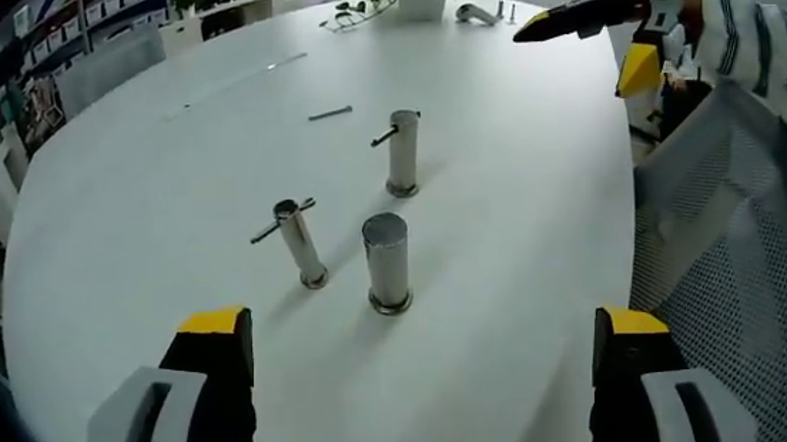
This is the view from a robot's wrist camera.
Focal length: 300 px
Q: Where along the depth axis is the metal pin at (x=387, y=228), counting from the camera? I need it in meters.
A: About 0.128 m from the camera.
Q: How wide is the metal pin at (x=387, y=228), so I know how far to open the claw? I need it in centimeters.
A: Maybe 1.8 cm.
